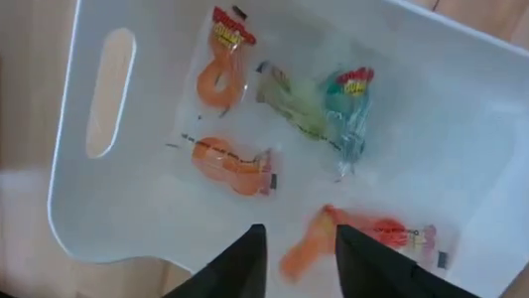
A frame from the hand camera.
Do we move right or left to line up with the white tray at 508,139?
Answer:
Right.
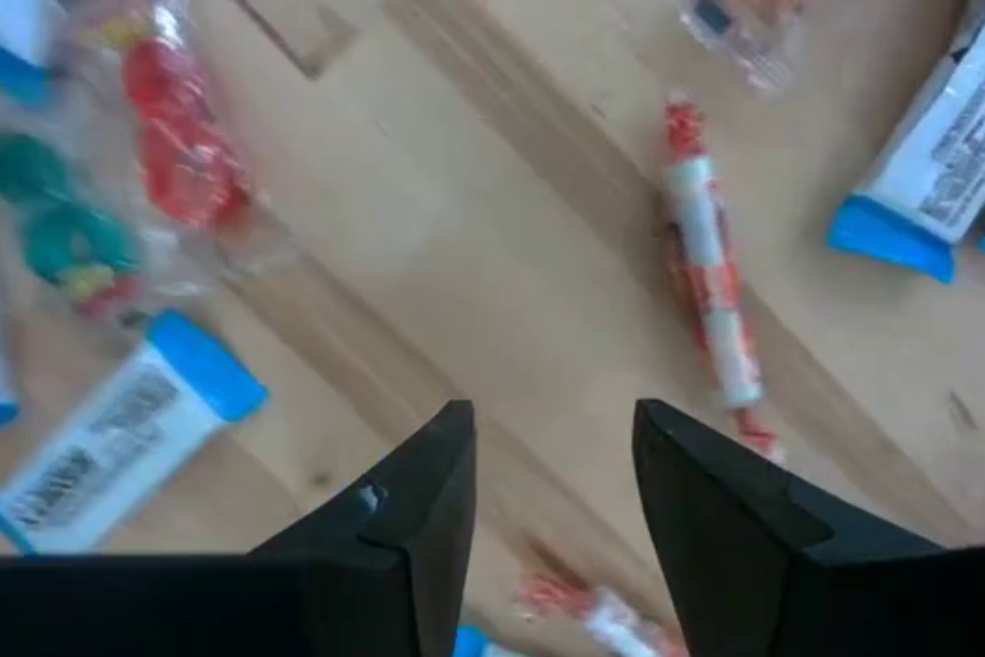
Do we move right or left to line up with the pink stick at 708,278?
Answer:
Right.
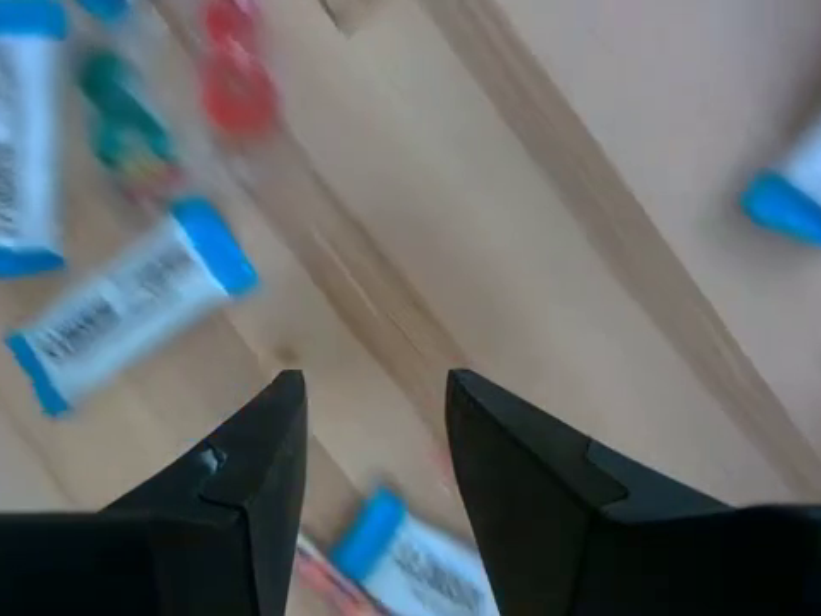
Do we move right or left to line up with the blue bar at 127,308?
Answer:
Left.
